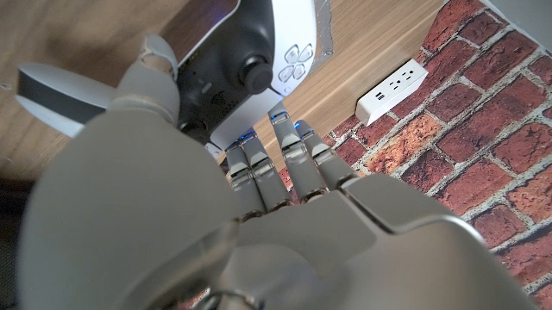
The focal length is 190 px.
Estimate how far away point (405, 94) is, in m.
0.429
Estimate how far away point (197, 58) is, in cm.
10.0
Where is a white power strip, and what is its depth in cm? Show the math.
Location: (401, 83)
Opposite edges: (382, 81), (399, 103)
Size in pixels = √((399 - 382)² + (103 - 81)²) = 28 px
True size ≈ 6.4 cm
Depth = focal length × true size / size in pixels = 190 × 6.4 / 28 = 43.4 cm
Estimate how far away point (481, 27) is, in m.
0.419
